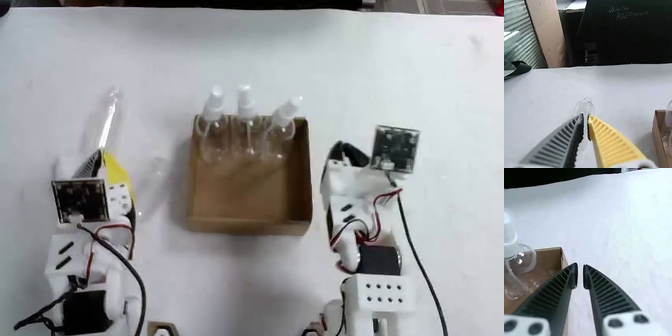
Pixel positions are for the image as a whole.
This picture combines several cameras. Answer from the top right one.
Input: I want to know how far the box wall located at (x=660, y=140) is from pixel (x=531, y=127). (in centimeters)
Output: 24.3cm
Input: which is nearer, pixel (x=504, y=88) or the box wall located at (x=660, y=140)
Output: The box wall located at (x=660, y=140)
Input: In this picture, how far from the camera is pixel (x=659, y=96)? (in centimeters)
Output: 34.8cm
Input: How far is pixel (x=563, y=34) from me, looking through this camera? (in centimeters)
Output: 137.6cm
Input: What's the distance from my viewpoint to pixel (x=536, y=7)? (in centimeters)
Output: 94.9cm
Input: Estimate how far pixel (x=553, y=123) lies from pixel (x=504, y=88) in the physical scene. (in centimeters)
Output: 22.8cm
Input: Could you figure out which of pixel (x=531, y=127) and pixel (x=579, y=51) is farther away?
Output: Pixel (x=579, y=51)
